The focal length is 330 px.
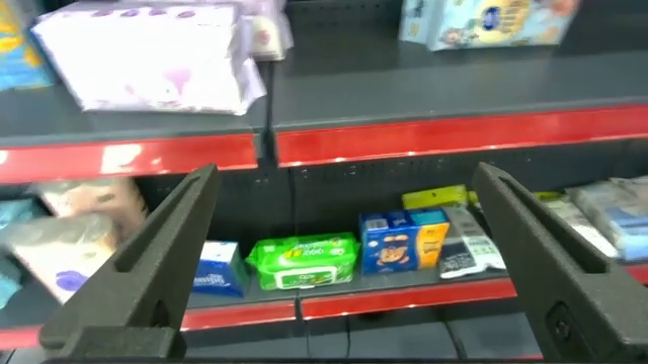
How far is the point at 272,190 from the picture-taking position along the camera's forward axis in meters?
0.827

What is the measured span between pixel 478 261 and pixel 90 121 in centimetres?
69.9

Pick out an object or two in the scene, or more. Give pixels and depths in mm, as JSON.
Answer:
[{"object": "green wipes pack", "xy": [304, 261], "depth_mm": 621}]

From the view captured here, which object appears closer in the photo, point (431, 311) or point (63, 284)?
point (63, 284)

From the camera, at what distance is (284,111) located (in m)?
0.398

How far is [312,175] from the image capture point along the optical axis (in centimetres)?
79.3

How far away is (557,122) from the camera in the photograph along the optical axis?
38.9cm

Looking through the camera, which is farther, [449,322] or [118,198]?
[449,322]

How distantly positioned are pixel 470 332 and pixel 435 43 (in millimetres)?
855

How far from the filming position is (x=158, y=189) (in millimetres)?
778

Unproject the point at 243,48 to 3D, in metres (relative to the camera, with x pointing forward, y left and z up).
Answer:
(0.384, 0.092, 0.163)

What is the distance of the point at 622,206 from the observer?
74.8cm

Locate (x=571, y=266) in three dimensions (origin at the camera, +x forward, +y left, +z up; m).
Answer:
(0.079, -0.060, -0.019)

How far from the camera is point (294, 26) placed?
0.583 m

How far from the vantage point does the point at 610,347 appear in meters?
0.066

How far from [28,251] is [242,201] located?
1.428 feet

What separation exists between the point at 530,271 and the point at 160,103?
0.411m
